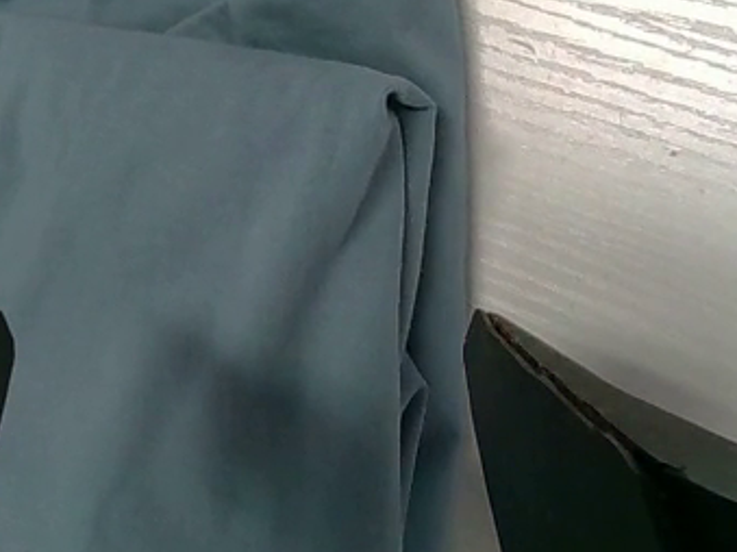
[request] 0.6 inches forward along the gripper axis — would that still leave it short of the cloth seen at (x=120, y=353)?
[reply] Yes
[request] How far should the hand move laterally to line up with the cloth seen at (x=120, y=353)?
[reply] 1.3 inches to the left
